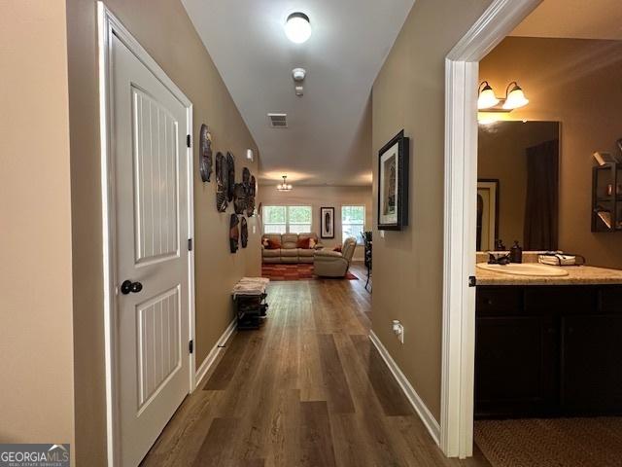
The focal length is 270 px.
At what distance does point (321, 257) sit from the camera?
6.35 m

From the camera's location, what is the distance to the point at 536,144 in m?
2.15

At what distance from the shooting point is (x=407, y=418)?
1.64 metres

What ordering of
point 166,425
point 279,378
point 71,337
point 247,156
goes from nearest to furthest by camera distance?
point 71,337 → point 166,425 → point 279,378 → point 247,156

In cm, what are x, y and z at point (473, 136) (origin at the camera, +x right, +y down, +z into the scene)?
(80, -47, 132)

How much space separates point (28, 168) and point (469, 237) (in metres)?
1.83

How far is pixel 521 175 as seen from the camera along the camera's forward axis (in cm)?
215

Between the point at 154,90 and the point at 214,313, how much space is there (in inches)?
70.7

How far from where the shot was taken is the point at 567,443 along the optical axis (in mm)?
1450

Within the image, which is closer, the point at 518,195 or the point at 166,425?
the point at 166,425

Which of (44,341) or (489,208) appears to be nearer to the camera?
(44,341)

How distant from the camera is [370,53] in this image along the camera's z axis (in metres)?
2.27

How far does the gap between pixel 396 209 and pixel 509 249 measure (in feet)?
3.19

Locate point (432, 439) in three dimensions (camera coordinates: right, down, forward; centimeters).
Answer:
(66, 112, 147)

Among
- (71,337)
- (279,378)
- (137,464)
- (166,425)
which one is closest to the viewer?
(71,337)

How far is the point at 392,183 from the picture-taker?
2146 millimetres

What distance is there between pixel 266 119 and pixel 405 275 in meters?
2.83

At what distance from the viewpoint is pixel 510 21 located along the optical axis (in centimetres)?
103

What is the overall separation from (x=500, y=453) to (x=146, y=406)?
181cm

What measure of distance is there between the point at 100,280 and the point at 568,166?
309cm

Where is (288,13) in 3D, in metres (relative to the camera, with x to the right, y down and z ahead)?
(-0.16, -1.49, 1.84)

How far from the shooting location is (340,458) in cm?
134

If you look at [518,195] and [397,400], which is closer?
[397,400]
